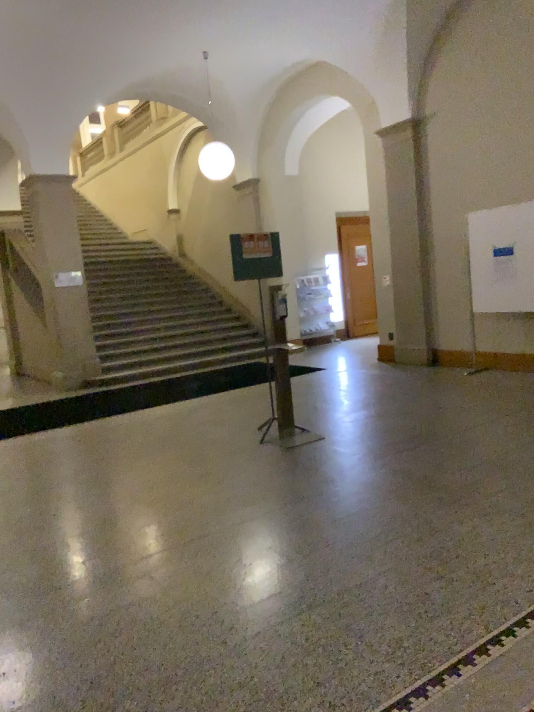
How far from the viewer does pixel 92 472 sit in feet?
15.4

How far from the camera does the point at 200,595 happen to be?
2.67m

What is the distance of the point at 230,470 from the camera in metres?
4.43

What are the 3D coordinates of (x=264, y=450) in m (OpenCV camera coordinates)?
(-0.01, 0.83, 4.83)

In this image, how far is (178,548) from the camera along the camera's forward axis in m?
3.18

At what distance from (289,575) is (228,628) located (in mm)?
468

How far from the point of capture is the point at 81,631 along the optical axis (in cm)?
246

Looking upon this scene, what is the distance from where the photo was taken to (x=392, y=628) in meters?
2.28

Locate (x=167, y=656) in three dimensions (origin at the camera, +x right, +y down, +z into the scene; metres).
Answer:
(-0.37, 1.16, 2.24)

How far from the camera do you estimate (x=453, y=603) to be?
2406 mm

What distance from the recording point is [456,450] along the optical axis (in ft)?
14.0

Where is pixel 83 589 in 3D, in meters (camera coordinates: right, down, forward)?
(-0.87, 1.15, 2.82)

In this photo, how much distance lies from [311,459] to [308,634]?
2209 millimetres

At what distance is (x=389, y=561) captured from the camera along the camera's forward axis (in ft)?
9.20

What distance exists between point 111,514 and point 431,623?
2.18 meters

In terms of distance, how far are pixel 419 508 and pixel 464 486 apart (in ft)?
1.39

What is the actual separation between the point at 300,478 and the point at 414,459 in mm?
832
